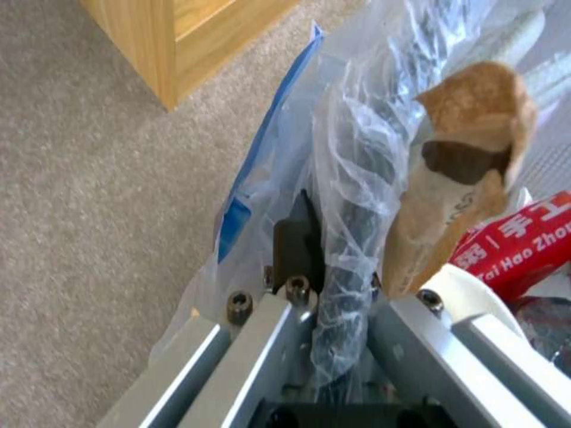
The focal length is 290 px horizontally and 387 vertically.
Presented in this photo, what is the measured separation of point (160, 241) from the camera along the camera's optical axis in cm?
37.6

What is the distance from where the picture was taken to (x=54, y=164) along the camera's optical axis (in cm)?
36.5

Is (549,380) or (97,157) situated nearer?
(549,380)

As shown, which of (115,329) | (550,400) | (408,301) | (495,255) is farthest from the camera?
(115,329)

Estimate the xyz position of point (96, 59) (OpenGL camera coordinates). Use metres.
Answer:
(-0.280, 0.175, -0.430)

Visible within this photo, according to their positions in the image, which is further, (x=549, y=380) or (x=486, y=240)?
(x=486, y=240)

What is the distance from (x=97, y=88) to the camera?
415 millimetres

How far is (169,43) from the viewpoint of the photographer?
35.4 cm

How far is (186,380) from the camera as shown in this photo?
7.3 cm

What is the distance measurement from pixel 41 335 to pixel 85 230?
3.75 inches

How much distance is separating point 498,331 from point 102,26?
55.0 centimetres

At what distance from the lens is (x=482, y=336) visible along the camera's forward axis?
0.081 meters

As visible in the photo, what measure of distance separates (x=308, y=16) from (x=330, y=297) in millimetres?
583

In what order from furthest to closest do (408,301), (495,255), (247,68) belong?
1. (247,68)
2. (495,255)
3. (408,301)

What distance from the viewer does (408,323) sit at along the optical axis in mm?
86

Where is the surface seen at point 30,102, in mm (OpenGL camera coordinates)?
(-335, 112, -380)

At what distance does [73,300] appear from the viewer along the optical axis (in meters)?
0.324

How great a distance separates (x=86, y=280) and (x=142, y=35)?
0.240 meters

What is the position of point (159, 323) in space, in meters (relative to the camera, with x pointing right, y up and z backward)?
(-0.148, -0.096, -0.345)

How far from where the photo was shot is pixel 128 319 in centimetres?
33.7

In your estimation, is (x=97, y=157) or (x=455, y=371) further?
(x=97, y=157)

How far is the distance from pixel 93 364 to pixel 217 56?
0.357 meters

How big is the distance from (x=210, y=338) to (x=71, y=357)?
1.035 ft
